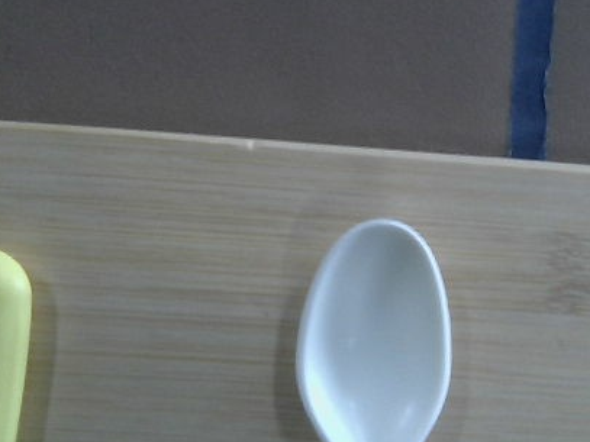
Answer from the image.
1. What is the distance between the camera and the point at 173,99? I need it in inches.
6.5 in or so.
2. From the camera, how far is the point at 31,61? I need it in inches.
It's roughly 6.5 in from the lens.
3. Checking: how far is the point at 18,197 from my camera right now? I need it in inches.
Maybe 6.0 in.
